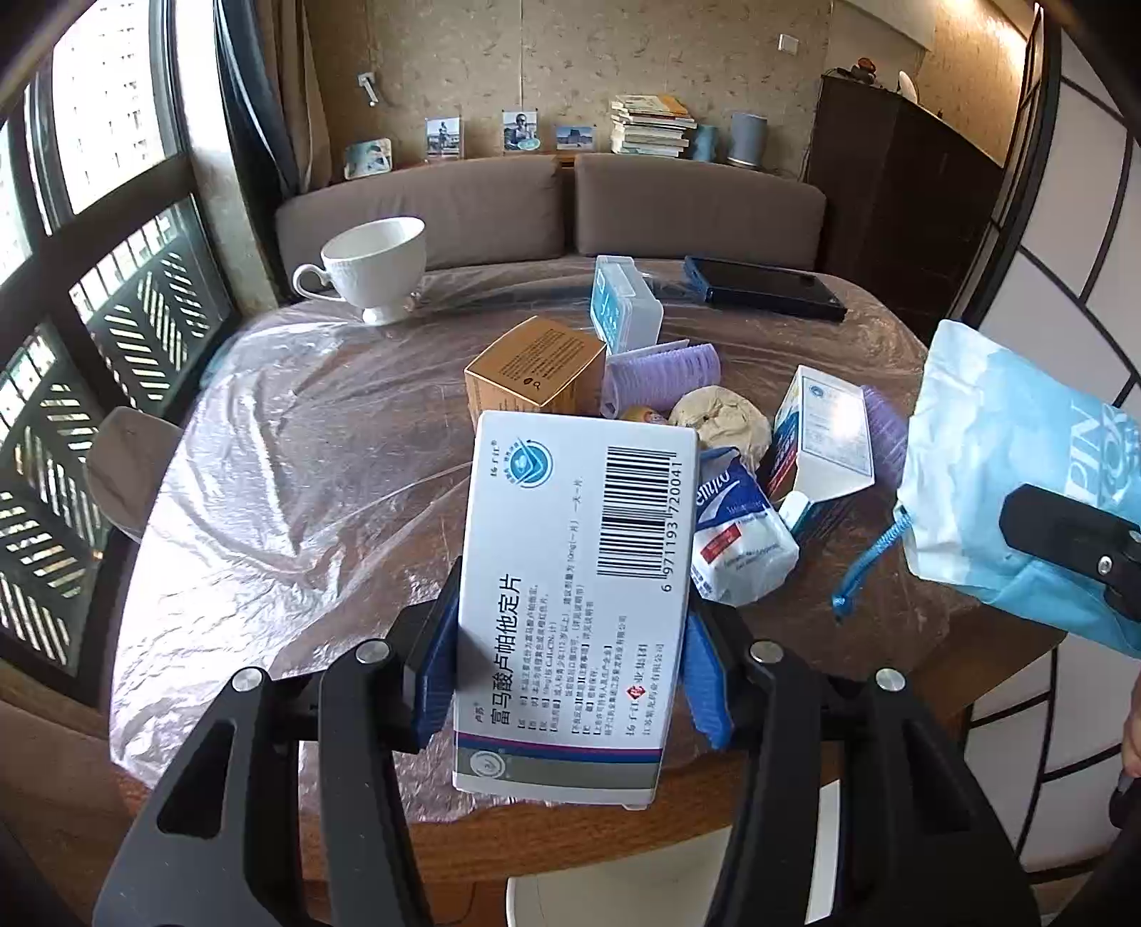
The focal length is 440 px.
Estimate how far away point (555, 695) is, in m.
0.09
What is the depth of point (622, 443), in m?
0.10
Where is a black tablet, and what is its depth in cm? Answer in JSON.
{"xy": [771, 288], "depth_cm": 34.4}
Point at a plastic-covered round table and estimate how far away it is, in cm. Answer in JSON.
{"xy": [299, 456], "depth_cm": 23.4}
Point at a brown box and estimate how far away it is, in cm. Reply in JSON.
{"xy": [535, 371], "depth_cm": 19.7}
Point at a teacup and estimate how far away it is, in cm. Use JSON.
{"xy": [377, 263], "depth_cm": 26.5}
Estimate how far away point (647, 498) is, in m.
0.10
